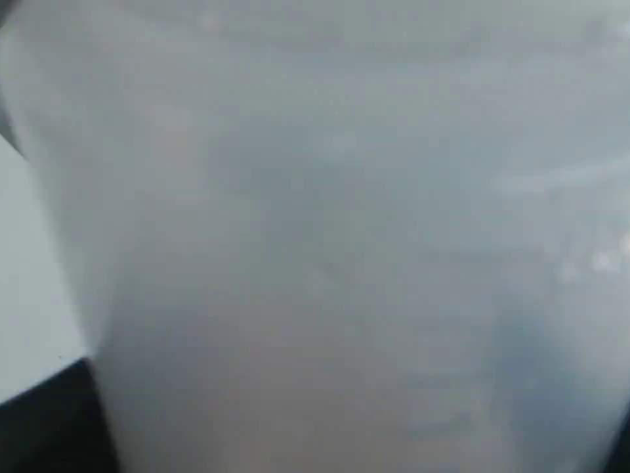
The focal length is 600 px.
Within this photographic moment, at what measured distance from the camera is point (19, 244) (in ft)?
1.219

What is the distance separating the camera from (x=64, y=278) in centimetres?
38.2

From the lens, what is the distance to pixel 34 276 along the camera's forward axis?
14.48 inches

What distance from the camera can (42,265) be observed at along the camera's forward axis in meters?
0.376

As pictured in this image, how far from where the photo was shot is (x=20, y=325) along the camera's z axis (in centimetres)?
34.5

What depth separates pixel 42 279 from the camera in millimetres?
371
